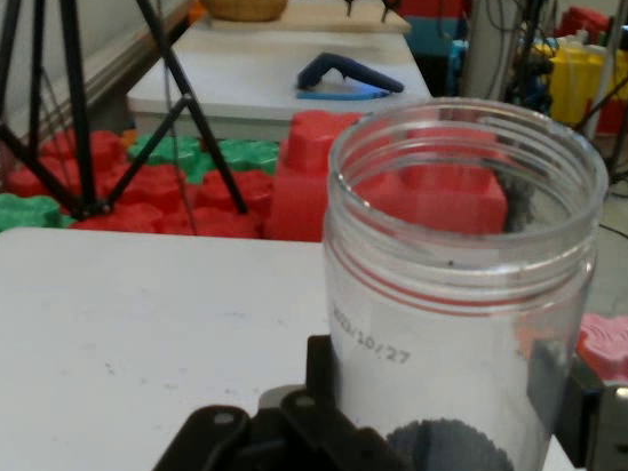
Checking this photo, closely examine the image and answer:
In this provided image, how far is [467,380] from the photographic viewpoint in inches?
5.57

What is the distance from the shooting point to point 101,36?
181.2 cm

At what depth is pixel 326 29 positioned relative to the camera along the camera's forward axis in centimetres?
197.5

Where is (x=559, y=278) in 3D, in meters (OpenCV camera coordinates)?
(0.047, 0.008, 0.133)

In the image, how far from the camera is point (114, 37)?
75.73 inches

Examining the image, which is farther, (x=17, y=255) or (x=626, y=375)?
(x=626, y=375)

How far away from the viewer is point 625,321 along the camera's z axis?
108.7 cm

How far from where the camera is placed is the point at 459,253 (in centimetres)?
12.6

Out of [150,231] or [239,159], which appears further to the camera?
[239,159]

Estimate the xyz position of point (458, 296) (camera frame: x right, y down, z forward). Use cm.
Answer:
(2.7, 1.2, 13.0)

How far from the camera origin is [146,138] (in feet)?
4.195

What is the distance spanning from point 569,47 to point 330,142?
94.78 inches

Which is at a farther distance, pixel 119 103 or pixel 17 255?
pixel 119 103

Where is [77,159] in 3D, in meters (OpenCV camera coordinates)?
(-0.324, -0.104, 0.950)

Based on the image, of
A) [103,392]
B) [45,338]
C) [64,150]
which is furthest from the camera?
[64,150]

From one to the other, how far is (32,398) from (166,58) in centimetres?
48.1

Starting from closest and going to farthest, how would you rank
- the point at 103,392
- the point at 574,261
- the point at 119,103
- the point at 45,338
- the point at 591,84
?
1. the point at 574,261
2. the point at 103,392
3. the point at 45,338
4. the point at 119,103
5. the point at 591,84

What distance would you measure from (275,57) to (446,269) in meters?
1.608

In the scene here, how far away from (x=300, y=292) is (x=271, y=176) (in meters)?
0.489

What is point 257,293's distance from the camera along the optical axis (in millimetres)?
727

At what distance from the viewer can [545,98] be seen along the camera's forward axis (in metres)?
2.425

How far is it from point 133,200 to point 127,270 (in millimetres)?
318

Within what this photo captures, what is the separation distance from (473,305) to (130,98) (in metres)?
1.273
